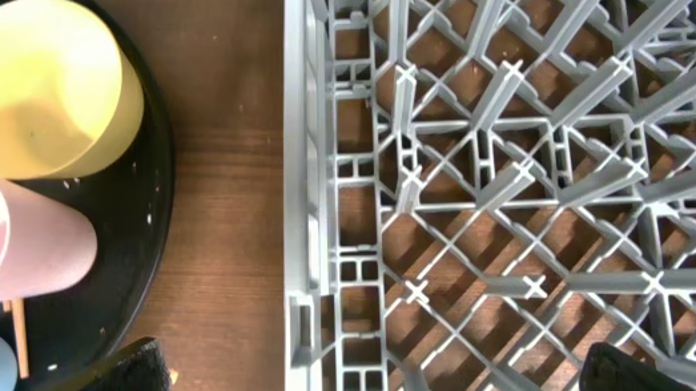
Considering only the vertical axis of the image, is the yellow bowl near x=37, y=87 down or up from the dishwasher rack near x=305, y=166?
up
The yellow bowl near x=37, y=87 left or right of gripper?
left
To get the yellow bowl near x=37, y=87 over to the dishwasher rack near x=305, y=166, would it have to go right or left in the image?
right
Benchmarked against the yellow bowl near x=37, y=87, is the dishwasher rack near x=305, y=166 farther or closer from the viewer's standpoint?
closer
